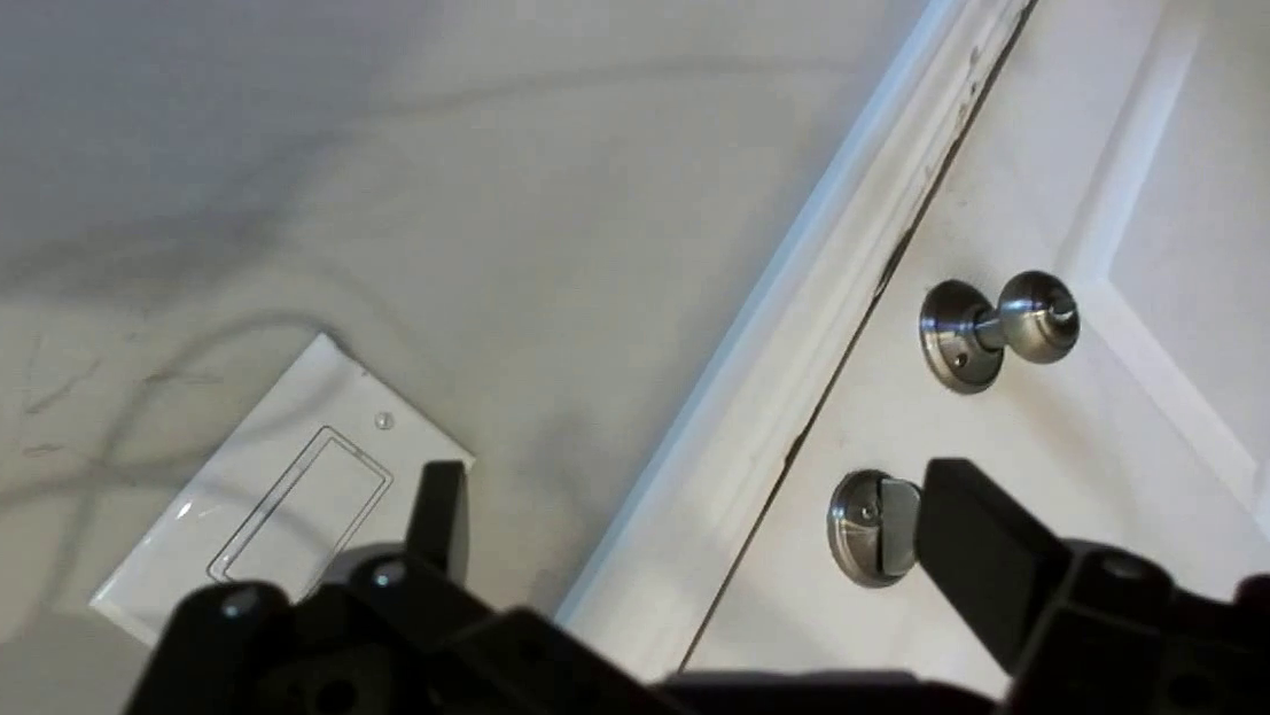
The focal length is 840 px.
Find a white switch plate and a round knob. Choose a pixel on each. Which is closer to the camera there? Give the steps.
White switch plate: pixel (298, 495), depth ≈ 30.6 cm
Round knob: pixel (1037, 305), depth ≈ 47.4 cm
Compare the depths: 30.6 < 47.4
Closer to the camera: white switch plate
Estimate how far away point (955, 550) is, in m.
0.149
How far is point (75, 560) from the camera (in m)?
0.279
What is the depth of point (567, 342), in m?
0.370
